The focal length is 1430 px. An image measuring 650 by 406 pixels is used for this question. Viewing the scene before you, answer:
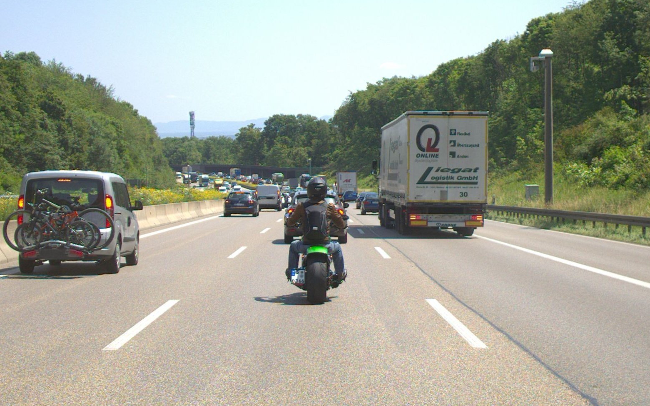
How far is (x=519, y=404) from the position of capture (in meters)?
10.3

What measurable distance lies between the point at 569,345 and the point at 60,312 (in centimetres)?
670

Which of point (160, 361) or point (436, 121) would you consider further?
point (436, 121)

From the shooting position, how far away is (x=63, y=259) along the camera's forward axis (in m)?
23.5

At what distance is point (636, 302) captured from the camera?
19463mm

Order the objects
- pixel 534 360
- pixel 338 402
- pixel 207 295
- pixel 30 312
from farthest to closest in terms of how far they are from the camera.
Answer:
pixel 207 295
pixel 30 312
pixel 534 360
pixel 338 402

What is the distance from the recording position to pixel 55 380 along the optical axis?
11420 millimetres

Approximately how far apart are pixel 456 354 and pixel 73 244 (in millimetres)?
12076

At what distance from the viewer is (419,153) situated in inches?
1725

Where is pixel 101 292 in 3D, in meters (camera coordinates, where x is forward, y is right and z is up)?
(20.90, -3.27, -1.30)

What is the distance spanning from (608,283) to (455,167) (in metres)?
20.7

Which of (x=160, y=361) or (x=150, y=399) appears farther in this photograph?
(x=160, y=361)

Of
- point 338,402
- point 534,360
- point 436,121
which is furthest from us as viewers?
point 436,121

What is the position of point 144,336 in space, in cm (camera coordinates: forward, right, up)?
(1482, -187, -137)

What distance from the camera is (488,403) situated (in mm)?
10300

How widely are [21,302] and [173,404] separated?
9.24m

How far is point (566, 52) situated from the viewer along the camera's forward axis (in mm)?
71369

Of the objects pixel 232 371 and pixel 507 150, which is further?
pixel 507 150

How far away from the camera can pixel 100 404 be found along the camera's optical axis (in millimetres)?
10254

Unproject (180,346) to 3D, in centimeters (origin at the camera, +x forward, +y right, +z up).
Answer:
(1389, -140, -138)

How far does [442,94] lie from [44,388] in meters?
34.0

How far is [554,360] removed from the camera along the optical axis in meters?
12.8

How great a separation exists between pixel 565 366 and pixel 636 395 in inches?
69.2
